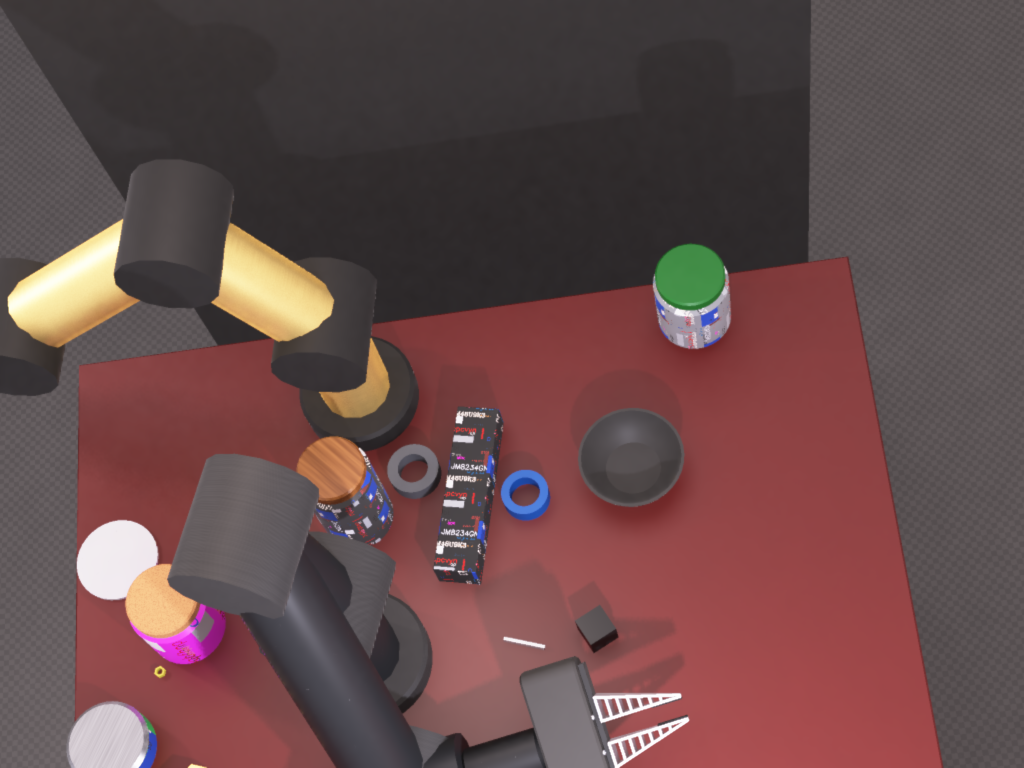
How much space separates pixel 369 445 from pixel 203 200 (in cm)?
40.0

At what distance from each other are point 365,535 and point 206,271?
38.1cm

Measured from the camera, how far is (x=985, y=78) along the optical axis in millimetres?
3072

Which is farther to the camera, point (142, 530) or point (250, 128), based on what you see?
point (250, 128)

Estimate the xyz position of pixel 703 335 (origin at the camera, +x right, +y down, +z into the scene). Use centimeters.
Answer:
(20.0, -5.1, 197.9)

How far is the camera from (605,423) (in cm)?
196.1

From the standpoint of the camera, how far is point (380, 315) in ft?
9.07

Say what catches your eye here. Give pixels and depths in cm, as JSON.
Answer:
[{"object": "jar", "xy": [347, 490], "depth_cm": 184.4}, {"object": "box", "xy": [468, 495], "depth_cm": 193.7}]

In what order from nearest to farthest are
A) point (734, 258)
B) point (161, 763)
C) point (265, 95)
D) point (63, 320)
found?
point (63, 320) < point (161, 763) < point (265, 95) < point (734, 258)

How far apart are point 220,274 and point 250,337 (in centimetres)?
109.1

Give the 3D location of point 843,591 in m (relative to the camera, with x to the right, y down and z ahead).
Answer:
(0.329, 0.206, 1.880)

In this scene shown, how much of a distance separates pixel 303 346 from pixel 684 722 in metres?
0.51

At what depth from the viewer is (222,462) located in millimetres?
1587

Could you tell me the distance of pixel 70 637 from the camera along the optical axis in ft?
9.47

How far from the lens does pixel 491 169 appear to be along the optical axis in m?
2.43

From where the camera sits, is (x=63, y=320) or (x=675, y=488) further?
(x=675, y=488)

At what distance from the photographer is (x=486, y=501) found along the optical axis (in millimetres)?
1936

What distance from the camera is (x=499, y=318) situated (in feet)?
6.76
